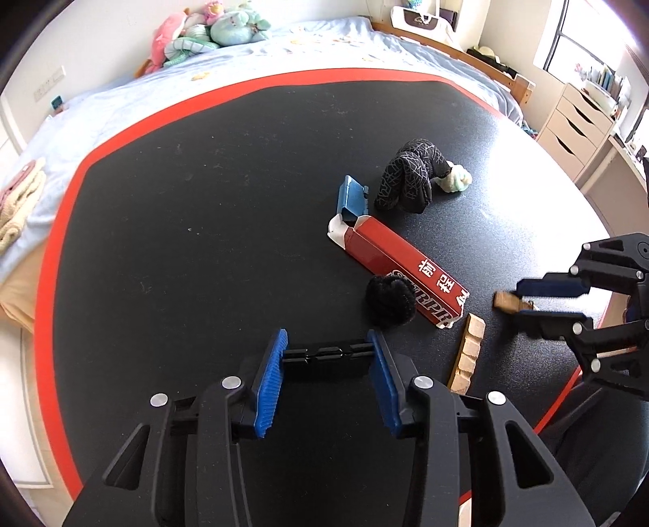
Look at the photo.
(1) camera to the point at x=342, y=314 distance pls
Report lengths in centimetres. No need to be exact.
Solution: 14 centimetres
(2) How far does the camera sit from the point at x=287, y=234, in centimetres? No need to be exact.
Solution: 16 centimetres
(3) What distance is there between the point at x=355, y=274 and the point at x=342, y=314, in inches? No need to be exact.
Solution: 1 inch
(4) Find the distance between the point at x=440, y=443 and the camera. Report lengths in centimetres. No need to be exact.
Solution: 5 centimetres
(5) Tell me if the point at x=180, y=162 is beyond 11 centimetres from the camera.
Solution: yes
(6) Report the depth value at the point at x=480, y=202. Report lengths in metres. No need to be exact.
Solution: 0.19 metres
